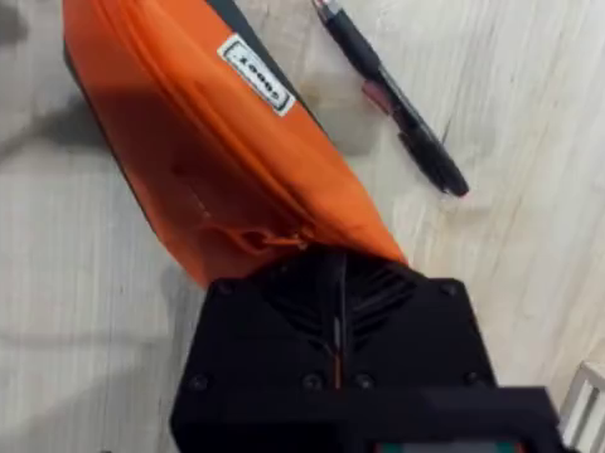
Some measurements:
Input: Not the pixel distance, the real one: how far is the spot at 570,35 from the spot at 395,165 in centimeters? Return JSON.
Output: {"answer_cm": 13.2}
Input: Could you estimate how far the spot at 405,113 is from the camera in centimeters? Return JSON.
Output: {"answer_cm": 25.0}
Input: Which one is more distant from the lens: the spot at 570,35 or the spot at 262,325? Return JSON.
Output: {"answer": "spot at 570,35"}
